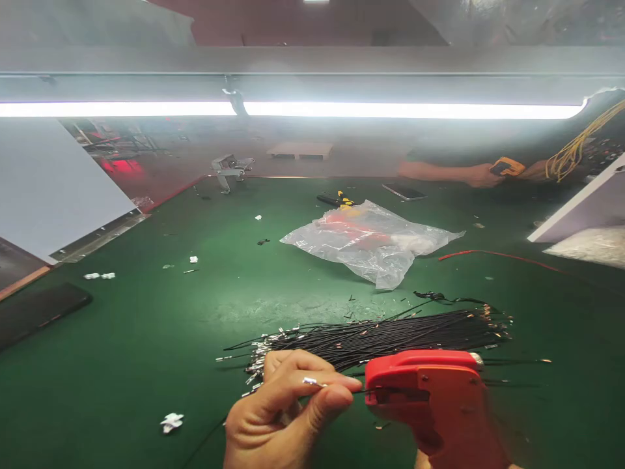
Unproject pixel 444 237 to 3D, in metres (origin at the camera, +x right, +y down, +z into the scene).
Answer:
(0.264, 0.009, 0.388)

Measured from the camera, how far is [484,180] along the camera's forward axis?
609 millimetres

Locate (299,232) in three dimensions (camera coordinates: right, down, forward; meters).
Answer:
(-0.024, -0.004, 0.419)

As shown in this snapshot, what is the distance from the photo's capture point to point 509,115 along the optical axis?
17.6cm

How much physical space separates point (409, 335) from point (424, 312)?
0.059 meters

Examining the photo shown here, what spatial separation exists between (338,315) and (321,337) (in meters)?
0.047

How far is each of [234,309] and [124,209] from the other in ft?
1.608

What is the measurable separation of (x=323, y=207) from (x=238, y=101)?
43.2 centimetres

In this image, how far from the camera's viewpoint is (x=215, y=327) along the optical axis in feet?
0.995

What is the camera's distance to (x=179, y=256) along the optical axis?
0.446 m

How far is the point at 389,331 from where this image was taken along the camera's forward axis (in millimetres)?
266

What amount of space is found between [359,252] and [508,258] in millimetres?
312

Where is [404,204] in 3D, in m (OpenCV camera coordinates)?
(0.292, -0.126, 0.619)

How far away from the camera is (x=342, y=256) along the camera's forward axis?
13.33 inches

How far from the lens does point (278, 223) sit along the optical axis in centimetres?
54.5

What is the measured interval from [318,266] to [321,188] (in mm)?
456

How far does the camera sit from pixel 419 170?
30.16 inches

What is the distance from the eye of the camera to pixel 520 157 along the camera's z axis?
0.600 meters
